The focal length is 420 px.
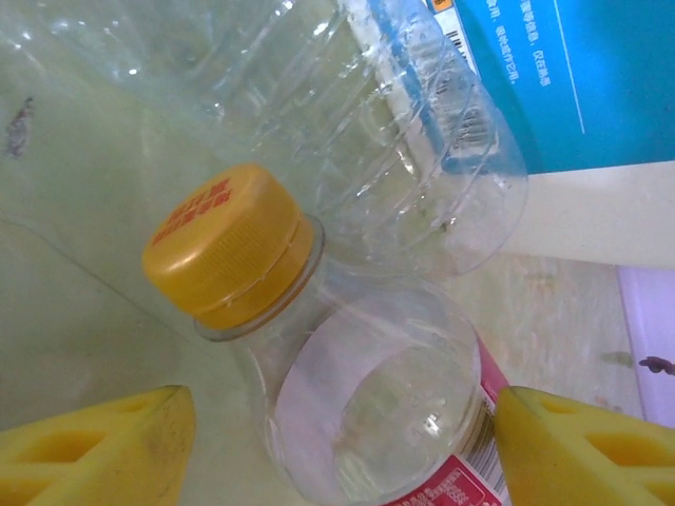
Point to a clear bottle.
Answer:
(364, 390)

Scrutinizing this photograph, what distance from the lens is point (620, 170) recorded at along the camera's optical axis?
0.12 meters

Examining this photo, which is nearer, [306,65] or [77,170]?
[77,170]

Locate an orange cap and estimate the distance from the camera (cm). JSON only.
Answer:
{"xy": [227, 248], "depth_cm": 6.7}

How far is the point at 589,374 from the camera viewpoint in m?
0.36

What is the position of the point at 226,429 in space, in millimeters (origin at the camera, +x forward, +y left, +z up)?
(114, 31, -49)

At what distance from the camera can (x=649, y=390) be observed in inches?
20.96

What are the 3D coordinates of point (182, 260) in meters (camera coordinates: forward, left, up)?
(0.066, 0.025, -0.001)

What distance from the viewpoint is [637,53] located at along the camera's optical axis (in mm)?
96

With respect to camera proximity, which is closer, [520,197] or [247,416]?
[247,416]

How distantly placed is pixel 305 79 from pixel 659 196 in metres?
0.11

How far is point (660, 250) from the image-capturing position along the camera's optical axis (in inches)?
5.13

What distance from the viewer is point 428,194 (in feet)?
0.57

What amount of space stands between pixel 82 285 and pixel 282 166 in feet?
0.21

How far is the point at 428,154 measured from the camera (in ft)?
0.51

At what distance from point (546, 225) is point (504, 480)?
0.09 m

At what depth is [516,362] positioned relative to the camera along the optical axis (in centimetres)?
25.0

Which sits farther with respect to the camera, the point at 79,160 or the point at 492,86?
the point at 492,86
